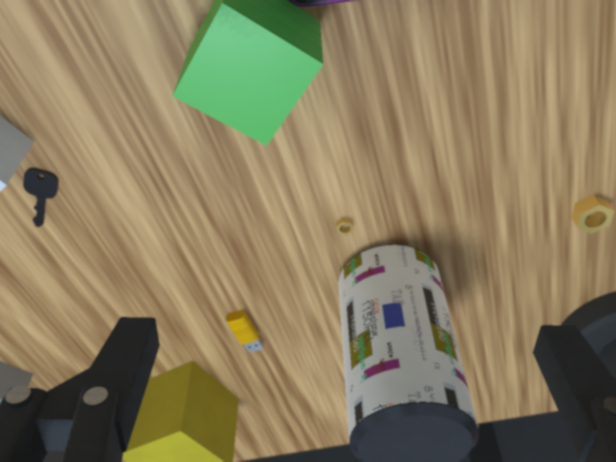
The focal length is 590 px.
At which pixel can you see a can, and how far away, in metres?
[402, 361], 0.301 metres

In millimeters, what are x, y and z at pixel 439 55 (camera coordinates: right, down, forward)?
(65, -87, 293)

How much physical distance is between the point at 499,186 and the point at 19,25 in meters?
0.267

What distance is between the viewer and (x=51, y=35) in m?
0.284

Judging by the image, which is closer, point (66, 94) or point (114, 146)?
point (66, 94)

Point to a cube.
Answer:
[251, 64]

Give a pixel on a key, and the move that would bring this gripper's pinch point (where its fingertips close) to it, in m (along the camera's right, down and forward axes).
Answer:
(40, 190), offset (-0.164, -0.049, 0.199)

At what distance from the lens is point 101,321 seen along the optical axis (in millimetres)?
420

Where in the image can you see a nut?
[345,229]

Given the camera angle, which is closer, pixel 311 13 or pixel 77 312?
pixel 311 13

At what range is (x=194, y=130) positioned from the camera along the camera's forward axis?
0.319 metres

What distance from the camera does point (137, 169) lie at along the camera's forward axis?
336 millimetres

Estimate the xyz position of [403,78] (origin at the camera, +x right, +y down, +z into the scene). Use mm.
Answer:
(49, -78, 301)

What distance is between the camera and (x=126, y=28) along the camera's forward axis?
0.283 m

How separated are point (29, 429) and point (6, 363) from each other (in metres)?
0.387

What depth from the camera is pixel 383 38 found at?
0.287 metres

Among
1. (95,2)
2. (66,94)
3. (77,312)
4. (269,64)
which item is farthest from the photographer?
(77,312)

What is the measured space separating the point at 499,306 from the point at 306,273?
0.454ft

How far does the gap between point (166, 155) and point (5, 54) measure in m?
0.092

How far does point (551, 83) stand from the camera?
0.304 m

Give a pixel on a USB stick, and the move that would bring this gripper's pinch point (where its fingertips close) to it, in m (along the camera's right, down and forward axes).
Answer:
(244, 330), offset (-0.053, 0.045, 0.272)

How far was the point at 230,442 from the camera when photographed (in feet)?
1.468
